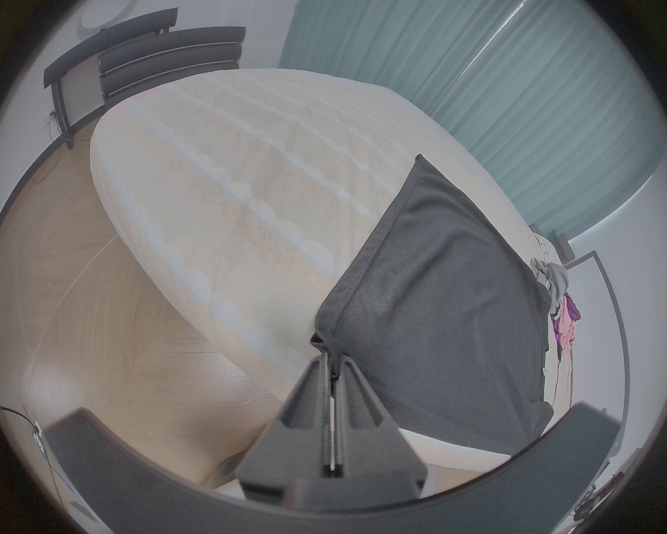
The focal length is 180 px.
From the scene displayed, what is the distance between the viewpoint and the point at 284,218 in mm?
144

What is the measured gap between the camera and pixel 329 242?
5.98 inches

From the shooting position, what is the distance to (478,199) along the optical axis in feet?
1.287

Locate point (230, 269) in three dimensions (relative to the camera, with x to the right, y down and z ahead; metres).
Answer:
(-0.071, 0.002, 0.115)

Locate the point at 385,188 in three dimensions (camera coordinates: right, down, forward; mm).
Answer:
(68, -101, 217)

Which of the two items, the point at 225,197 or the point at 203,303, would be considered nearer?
the point at 203,303

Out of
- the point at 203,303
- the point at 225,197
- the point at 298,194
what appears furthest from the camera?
the point at 298,194

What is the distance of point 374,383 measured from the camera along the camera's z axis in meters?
0.112

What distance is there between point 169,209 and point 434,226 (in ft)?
0.931

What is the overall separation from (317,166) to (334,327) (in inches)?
6.64

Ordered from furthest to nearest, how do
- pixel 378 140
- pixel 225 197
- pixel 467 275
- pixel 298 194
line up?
pixel 378 140
pixel 467 275
pixel 298 194
pixel 225 197

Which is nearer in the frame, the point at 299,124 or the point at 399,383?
the point at 399,383

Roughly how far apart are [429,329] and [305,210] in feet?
0.509

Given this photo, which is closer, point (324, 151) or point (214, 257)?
point (214, 257)

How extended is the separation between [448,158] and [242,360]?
0.665m

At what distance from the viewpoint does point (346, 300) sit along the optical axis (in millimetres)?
127

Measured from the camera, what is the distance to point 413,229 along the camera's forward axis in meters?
0.195

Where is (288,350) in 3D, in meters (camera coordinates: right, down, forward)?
(-0.030, 0.055, 0.112)

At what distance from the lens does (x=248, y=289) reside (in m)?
0.115

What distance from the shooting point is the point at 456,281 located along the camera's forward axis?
18.8cm

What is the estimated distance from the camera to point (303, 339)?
4.58 inches

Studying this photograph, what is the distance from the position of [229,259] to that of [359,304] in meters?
0.100

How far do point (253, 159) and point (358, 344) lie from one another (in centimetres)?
19.2
